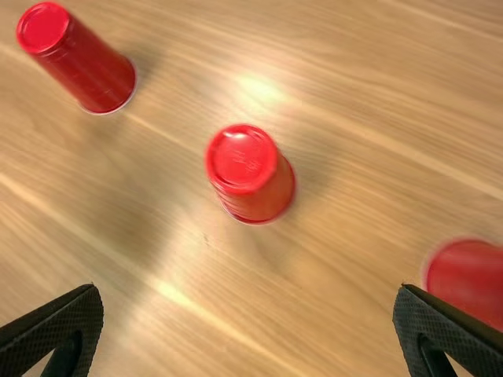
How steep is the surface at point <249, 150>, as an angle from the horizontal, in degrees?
8
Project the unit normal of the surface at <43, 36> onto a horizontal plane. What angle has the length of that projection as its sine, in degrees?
1
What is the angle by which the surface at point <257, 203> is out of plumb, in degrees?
7
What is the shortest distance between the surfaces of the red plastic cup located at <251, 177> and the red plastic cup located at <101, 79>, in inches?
7.5
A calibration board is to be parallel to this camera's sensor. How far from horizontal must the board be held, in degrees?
13
